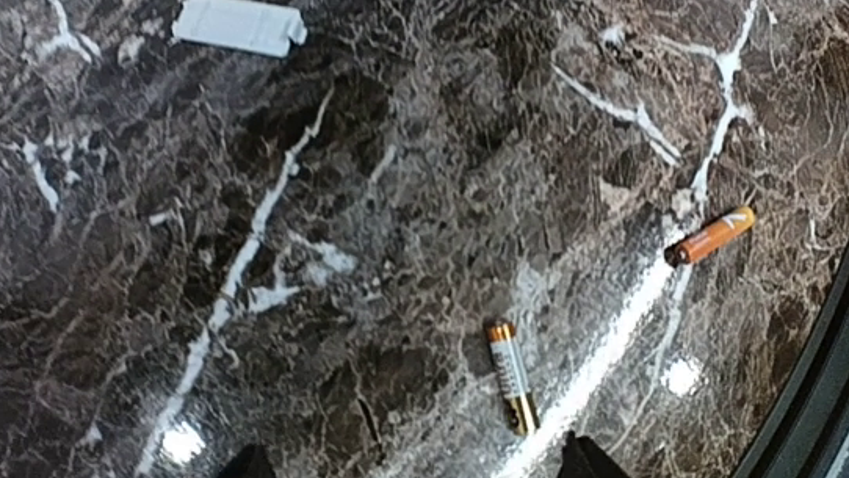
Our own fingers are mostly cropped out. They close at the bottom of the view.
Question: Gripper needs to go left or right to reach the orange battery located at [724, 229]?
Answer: Right

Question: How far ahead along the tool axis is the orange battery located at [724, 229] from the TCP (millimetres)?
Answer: 115 millimetres

